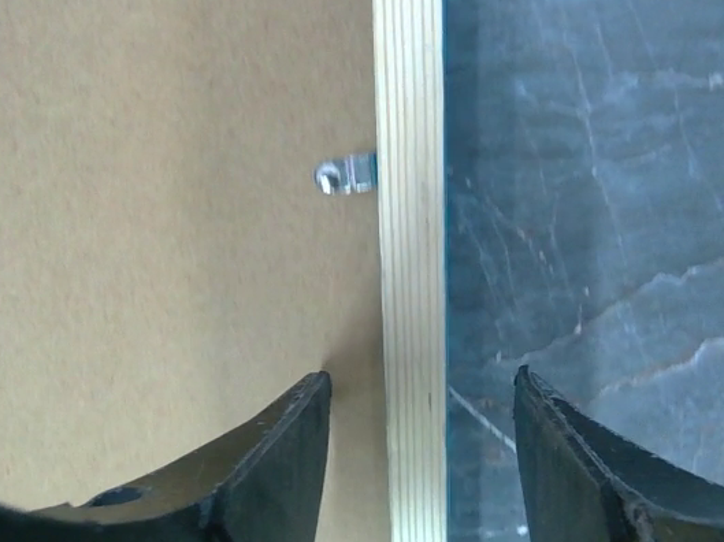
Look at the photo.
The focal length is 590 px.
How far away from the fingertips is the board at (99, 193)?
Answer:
9.6 centimeters
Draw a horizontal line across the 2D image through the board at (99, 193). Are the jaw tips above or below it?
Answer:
below
